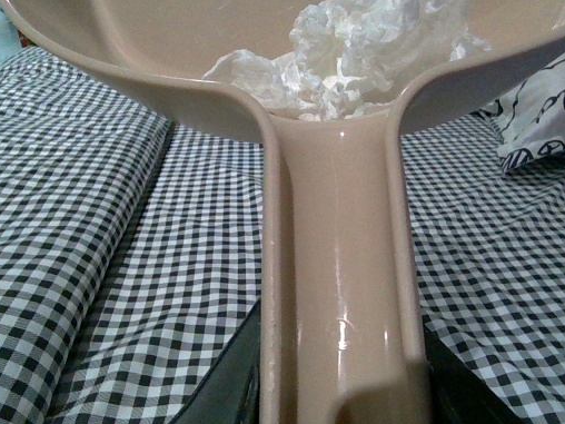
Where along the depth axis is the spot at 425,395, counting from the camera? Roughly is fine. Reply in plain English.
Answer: The spot at 425,395 sits 7 centimeters from the camera.
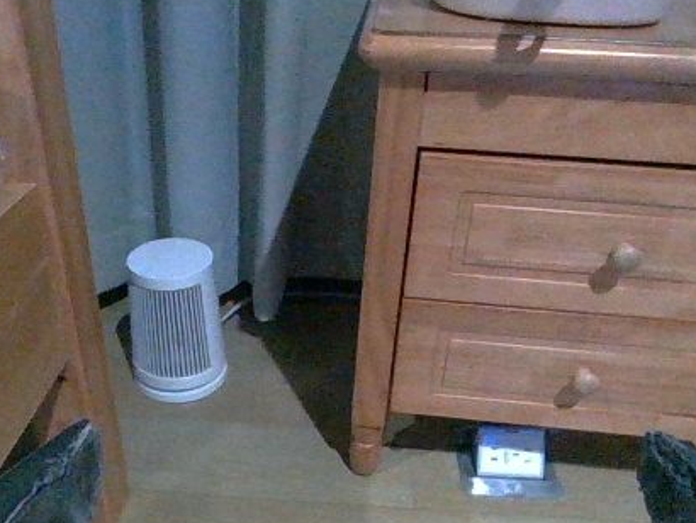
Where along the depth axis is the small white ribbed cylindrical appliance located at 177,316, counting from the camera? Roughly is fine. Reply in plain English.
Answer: The small white ribbed cylindrical appliance located at 177,316 sits 87 centimeters from the camera.
